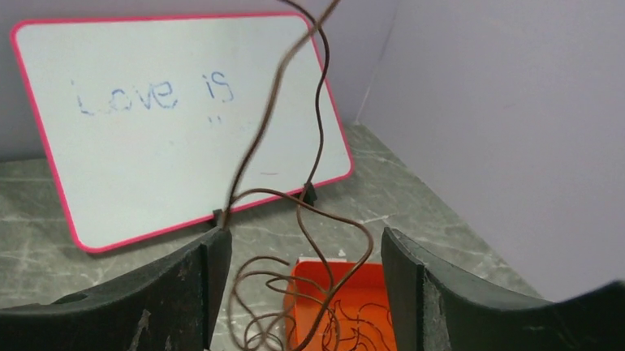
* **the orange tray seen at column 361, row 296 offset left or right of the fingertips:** Right: 6.3 centimeters
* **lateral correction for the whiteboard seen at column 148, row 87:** Left
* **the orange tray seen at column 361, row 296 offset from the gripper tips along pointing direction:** 11.9 centimeters
